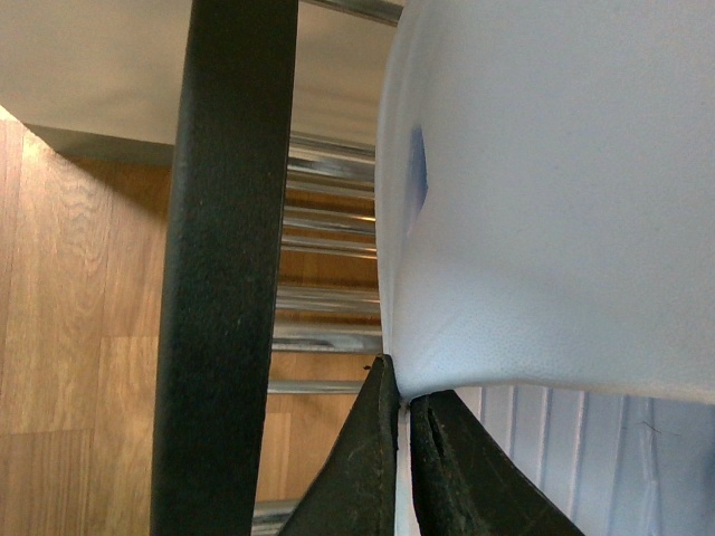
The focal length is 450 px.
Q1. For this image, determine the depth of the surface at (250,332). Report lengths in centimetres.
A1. The surface at (250,332) sits about 8.1 centimetres away.

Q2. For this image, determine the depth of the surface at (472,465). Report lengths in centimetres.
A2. The surface at (472,465) sits about 6.6 centimetres away.

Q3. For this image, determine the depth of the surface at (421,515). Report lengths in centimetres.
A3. The surface at (421,515) sits about 7.6 centimetres away.

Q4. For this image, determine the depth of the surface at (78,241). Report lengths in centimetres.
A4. The surface at (78,241) sits about 56.0 centimetres away.

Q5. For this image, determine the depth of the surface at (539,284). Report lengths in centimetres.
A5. The surface at (539,284) sits about 6.9 centimetres away.

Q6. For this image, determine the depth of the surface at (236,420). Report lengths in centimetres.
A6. The surface at (236,420) sits about 8.1 centimetres away.

